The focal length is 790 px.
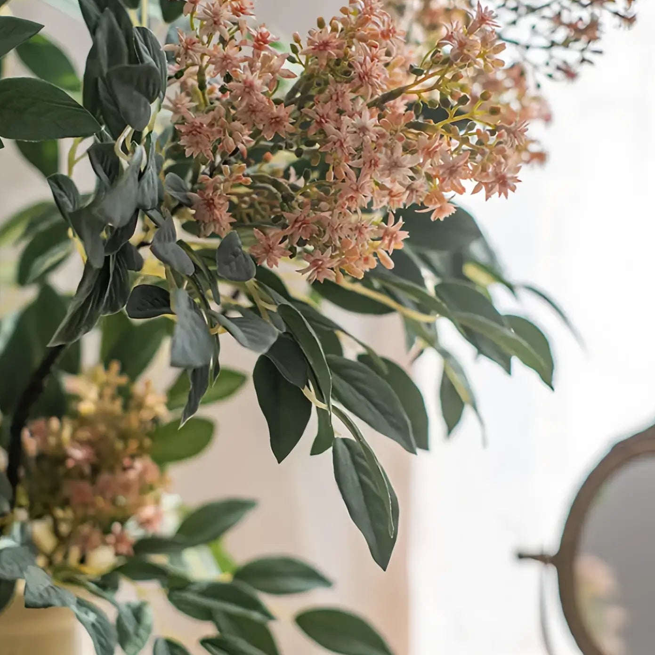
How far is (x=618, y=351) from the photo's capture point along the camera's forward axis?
2.51 ft

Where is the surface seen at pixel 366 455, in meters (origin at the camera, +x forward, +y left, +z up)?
(0.36, -0.02, -0.06)

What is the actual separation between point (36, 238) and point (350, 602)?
0.54 metres

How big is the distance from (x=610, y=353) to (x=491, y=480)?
182mm

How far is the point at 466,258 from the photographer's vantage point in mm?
547

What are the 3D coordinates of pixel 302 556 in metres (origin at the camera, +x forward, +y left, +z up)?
(0.90, 0.03, -0.26)

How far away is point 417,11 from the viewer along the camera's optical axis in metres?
0.57

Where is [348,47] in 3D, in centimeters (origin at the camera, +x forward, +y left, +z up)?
(37, -1, 13)

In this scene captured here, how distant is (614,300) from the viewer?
2.52ft

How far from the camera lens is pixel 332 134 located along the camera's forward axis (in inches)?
14.0

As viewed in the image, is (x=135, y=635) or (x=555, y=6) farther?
(x=555, y=6)

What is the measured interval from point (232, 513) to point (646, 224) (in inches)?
18.2

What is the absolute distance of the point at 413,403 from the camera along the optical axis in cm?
49

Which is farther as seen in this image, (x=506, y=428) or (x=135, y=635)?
(x=506, y=428)

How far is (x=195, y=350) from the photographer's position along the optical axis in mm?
281

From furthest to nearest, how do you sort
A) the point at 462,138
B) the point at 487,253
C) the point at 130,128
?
the point at 487,253
the point at 462,138
the point at 130,128

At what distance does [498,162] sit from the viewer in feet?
1.24

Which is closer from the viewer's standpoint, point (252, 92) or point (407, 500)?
point (252, 92)

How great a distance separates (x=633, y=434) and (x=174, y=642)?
15.3 inches

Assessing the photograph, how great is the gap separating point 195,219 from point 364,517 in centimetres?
16

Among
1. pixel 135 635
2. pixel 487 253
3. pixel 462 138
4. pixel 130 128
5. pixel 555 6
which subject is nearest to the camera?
pixel 130 128

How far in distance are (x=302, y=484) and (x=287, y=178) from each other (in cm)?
54

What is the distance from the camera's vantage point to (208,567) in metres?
0.68
